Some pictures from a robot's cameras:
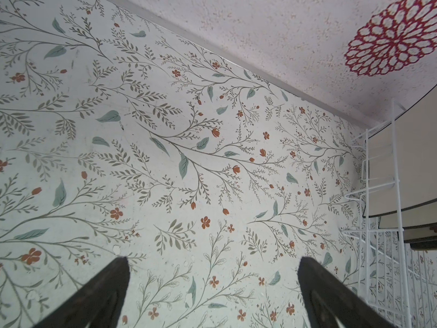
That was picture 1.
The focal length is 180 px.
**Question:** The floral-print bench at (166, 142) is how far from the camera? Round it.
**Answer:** 30 centimeters

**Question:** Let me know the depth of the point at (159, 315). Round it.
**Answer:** 23 centimeters

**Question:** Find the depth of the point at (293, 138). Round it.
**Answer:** 42 centimeters

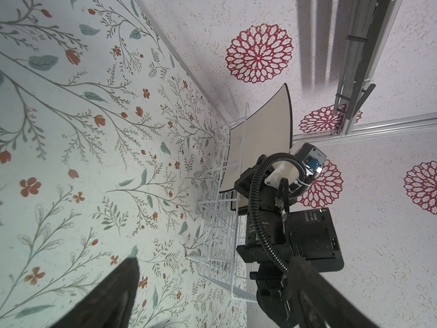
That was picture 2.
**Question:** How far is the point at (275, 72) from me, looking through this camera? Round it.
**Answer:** 53 centimeters

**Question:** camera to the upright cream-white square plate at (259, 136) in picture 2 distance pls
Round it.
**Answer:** 45 centimeters

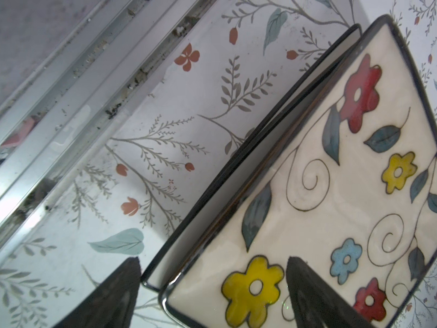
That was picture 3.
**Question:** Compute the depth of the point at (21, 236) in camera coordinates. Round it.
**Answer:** 11 centimeters

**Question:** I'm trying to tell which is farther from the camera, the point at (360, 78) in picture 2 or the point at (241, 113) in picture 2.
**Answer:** the point at (241, 113) in picture 2

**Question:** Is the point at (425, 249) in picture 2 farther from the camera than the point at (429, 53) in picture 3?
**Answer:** yes

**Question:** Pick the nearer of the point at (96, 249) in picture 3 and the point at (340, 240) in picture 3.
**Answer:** the point at (96, 249) in picture 3

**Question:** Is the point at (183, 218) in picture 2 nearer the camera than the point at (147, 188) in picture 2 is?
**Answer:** no

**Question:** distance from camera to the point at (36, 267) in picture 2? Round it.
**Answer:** 17 centimeters

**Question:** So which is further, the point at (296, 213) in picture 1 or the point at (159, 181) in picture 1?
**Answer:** the point at (296, 213) in picture 1

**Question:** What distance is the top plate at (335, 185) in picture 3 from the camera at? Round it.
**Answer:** 14 centimeters

